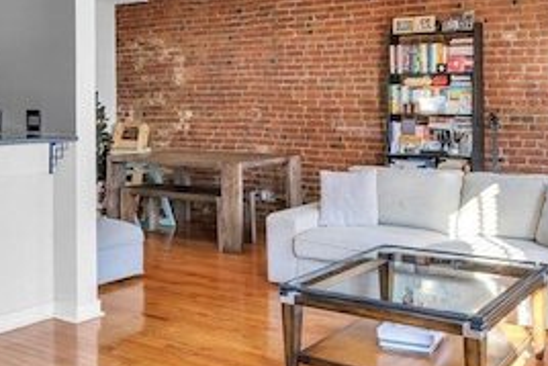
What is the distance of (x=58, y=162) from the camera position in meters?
4.10

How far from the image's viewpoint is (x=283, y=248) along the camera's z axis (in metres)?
4.52

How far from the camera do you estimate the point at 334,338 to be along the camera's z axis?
3.11 m

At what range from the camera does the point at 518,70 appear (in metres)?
5.23

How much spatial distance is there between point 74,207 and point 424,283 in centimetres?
206

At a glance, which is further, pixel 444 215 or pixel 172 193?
pixel 172 193

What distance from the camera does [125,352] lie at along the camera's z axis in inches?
140

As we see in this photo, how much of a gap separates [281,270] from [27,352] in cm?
156

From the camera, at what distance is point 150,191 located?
21.3ft

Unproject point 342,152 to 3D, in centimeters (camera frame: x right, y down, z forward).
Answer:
(67, -30, 639)

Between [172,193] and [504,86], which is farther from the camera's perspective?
[172,193]

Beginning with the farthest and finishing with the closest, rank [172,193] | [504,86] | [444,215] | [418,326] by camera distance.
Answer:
[172,193] → [504,86] → [444,215] → [418,326]

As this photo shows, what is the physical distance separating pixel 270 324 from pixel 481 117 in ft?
8.90

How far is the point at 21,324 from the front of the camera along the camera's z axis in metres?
4.09

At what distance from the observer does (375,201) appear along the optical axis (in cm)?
454

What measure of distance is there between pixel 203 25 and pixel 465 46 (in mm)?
3040

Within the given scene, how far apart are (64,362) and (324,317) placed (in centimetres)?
134

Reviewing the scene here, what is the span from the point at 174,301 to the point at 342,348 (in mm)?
1671

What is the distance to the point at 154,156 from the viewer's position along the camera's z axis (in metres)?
6.67

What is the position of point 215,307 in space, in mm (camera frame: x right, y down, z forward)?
(-321, 728, 4216)

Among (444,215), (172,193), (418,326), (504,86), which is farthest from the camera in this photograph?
(172,193)

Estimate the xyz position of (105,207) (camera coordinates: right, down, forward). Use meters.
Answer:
(-1.49, 0.20, 6.50)
